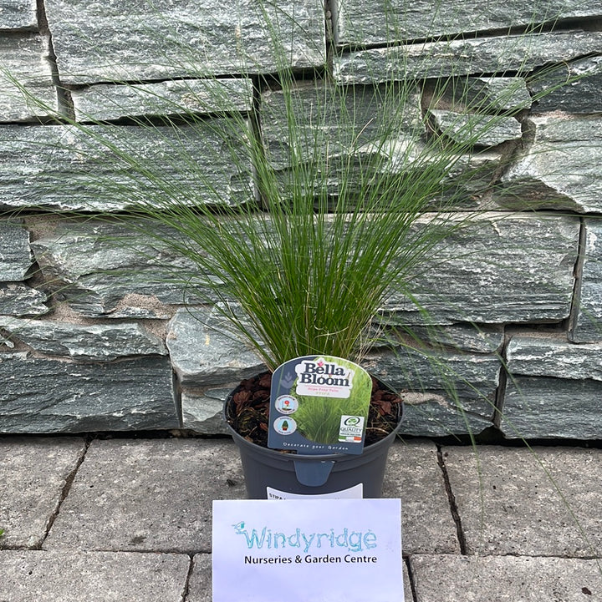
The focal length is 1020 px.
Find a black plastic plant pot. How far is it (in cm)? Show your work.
Pixel: (312, 467)
Opposite edges: (243, 467), (384, 467)
Span in the image = 384 - 243 = 141 px
True span ~ 14.8 cm
Depth = focal length * true span / span in the image = 1020 * 14.8 / 141 = 107.1 cm
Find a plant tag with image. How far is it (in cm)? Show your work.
Pixel: (319, 406)
Opposite edges: (267, 432), (371, 381)
Span in the image = sqrt((371 - 267)**2 + (432 - 381)**2) = 116 px
True span ~ 11.7 cm
Depth = focal length * true span / span in the image = 1020 * 11.7 / 116 = 102.9 cm
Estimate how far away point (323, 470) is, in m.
1.053
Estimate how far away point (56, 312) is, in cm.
130.6
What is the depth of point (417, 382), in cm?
131.2
